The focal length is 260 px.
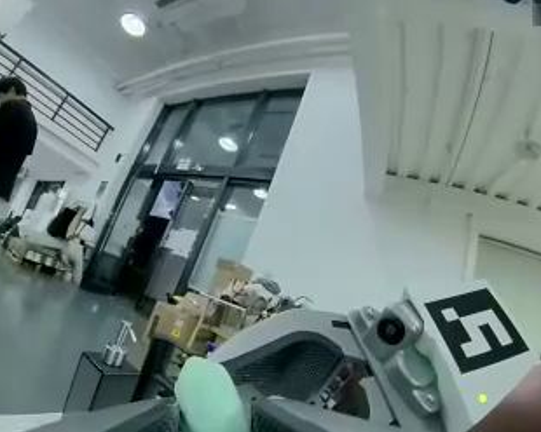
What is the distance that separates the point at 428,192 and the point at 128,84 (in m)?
6.287

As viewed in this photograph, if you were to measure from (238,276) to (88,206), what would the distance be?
154.13 inches

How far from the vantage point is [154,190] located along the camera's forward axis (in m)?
4.553

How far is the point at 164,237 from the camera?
398.5cm

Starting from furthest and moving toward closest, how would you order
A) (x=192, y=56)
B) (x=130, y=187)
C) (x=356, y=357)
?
(x=192, y=56) > (x=130, y=187) > (x=356, y=357)

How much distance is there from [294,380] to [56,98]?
650.8 cm

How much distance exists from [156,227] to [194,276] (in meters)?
1.269

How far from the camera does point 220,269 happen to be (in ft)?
8.498

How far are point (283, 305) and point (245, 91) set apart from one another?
424.5 cm

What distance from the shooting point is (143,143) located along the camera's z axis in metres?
5.157

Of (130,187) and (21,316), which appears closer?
(21,316)

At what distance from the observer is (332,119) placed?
3.567m

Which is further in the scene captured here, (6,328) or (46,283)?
(46,283)

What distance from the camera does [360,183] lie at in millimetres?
3035

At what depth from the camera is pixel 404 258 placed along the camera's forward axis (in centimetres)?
254.7

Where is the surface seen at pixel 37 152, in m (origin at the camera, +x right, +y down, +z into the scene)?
(-4.941, -1.670, 4.429)

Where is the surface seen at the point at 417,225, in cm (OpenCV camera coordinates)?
(150.7, 5.6, 264.0)

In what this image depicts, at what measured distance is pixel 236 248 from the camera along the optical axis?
3.542 m

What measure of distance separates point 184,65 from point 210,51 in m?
0.579

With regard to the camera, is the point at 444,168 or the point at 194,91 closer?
the point at 444,168

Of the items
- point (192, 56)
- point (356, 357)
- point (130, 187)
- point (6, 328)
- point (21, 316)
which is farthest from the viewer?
point (192, 56)

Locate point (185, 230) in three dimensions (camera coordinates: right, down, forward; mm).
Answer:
(-1297, 208, 3926)

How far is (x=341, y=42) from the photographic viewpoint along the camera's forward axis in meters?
3.790
